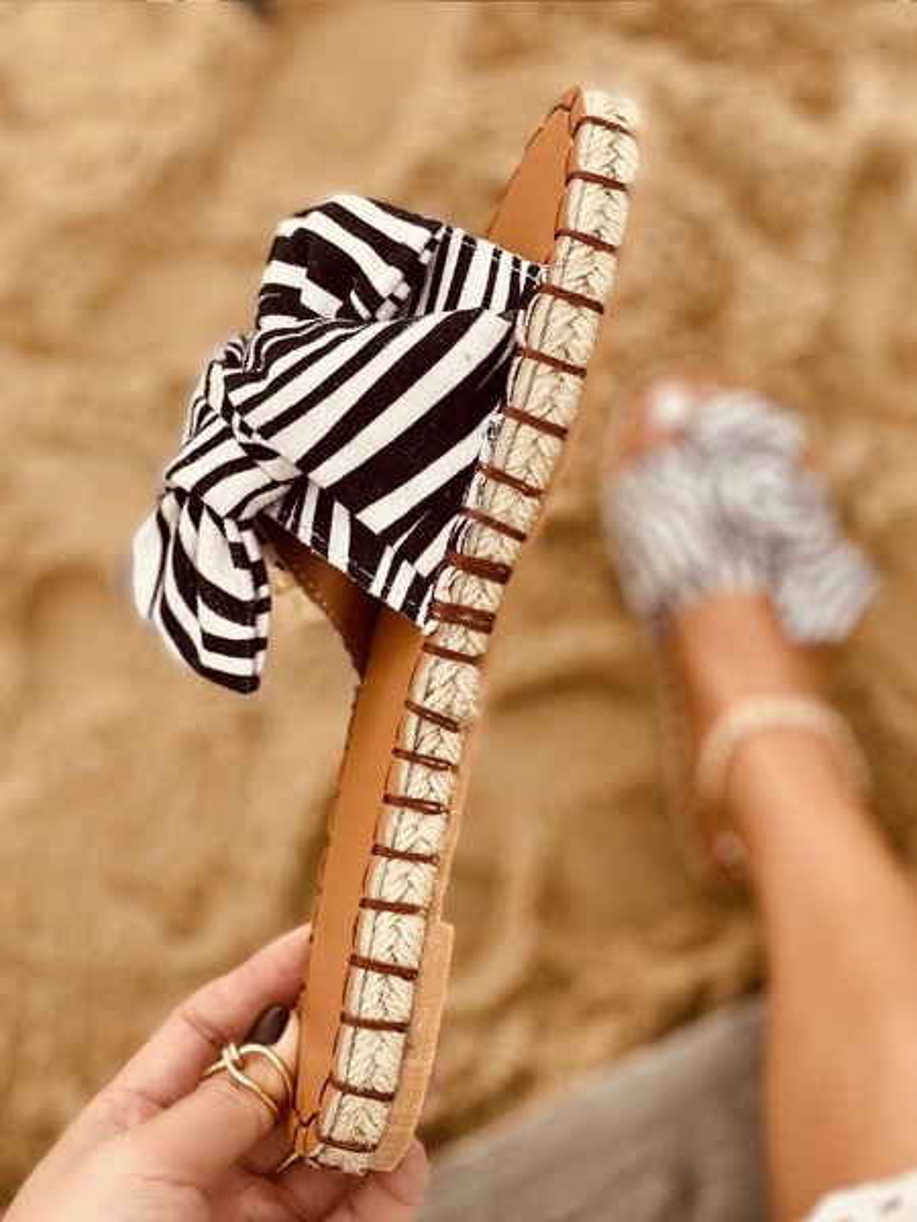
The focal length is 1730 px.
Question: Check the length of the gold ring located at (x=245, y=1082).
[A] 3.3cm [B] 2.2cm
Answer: B

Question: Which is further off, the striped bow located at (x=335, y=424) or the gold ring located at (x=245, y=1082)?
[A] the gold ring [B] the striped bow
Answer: A

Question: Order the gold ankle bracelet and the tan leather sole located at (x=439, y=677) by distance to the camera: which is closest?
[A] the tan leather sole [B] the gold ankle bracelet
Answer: A

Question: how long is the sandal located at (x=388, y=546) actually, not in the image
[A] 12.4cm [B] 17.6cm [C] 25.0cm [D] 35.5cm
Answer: C

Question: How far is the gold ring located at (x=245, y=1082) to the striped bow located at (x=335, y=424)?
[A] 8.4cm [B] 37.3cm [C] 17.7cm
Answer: C

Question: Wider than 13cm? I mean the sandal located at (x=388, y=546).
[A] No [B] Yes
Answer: A

